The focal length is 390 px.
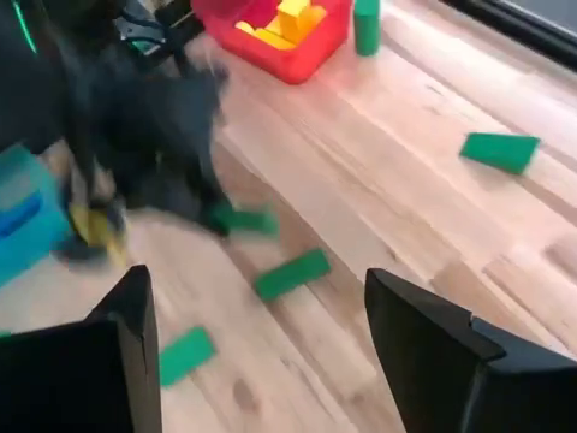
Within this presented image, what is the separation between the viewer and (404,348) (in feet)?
0.288

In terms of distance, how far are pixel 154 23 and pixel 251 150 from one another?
0.896 ft

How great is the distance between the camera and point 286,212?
42.6 centimetres

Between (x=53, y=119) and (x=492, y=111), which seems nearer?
(x=53, y=119)

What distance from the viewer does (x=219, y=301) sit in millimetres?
400

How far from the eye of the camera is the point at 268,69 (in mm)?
498

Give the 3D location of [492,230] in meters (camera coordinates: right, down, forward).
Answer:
(0.192, 0.013, 0.378)

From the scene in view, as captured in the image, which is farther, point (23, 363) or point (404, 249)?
point (404, 249)

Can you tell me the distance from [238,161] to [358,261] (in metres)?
0.186

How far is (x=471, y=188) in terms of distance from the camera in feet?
1.308

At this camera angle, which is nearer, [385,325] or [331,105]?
[385,325]

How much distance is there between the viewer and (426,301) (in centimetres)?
8.7

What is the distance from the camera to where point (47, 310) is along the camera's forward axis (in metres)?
0.434

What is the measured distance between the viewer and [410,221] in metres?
0.396

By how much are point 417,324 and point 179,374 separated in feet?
1.114

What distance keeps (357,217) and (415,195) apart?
0.205ft

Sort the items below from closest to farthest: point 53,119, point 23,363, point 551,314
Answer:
point 23,363
point 53,119
point 551,314

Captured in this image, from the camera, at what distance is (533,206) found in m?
0.380

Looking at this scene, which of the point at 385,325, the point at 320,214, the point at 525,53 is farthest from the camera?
the point at 525,53

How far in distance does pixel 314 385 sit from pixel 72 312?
0.923 feet

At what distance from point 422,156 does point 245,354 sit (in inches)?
10.72

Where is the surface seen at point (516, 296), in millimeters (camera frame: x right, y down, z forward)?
(199, 70, 352)

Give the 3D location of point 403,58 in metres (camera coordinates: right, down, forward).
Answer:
(0.139, -0.192, 0.480)
